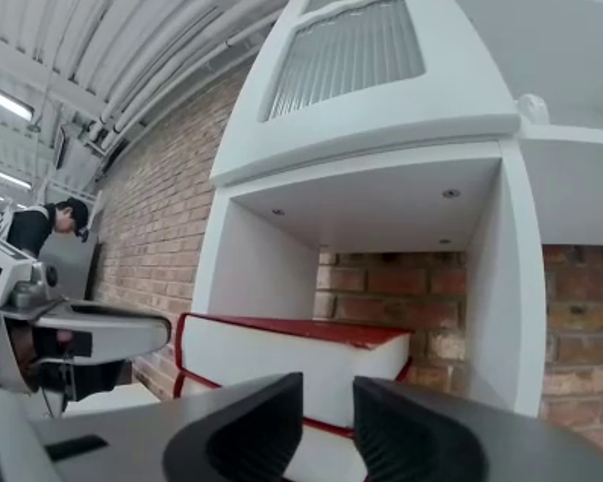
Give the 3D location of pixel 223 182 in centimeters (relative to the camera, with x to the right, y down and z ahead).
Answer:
(-8.9, -6.6, 25.8)

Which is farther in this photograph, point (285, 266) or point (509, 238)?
point (285, 266)

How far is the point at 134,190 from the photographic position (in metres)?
1.507

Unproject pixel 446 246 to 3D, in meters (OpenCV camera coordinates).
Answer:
(0.207, 0.004, 0.290)

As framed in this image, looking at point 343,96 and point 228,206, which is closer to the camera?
point 343,96

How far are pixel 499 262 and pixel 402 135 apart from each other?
0.119m

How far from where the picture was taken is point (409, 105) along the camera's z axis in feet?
0.488

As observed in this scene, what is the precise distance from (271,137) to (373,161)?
0.349ft

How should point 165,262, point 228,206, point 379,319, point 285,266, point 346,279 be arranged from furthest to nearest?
point 165,262, point 346,279, point 379,319, point 285,266, point 228,206

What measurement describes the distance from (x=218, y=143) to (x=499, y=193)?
1053 millimetres

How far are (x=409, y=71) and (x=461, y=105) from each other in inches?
2.69

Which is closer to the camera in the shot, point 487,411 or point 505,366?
point 487,411

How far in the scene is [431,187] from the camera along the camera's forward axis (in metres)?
0.171

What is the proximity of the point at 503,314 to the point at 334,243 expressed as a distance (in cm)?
25.8

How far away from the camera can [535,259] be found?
0.089m

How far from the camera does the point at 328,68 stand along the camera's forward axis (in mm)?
230

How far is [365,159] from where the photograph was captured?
0.173m

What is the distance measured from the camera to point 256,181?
23.5cm

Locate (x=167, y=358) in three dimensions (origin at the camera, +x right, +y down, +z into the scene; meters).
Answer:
(-0.511, 0.417, 0.740)

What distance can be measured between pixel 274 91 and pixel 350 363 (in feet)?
0.979

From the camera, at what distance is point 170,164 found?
122.2cm

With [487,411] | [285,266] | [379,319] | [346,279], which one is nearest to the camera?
[487,411]

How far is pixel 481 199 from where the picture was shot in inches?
6.54
